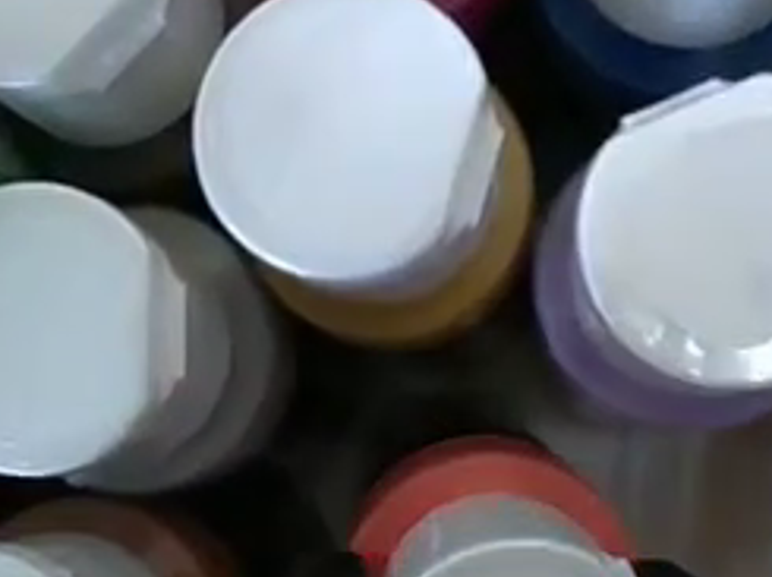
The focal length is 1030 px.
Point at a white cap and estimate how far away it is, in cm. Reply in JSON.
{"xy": [745, 190], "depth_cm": 8.4}
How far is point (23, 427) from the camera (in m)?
0.090
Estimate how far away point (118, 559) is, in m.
0.105
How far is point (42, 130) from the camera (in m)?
0.111
